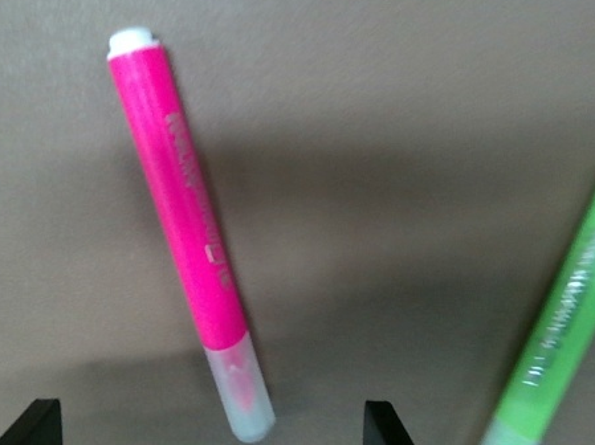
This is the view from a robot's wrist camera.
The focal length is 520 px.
[request] Determine the displacement, expressed in the gripper frame, that brings the fingertips to the pink marker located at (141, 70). Use mm. Number only. Count right and down and forward as positive.
[reply] -19, -105, -13
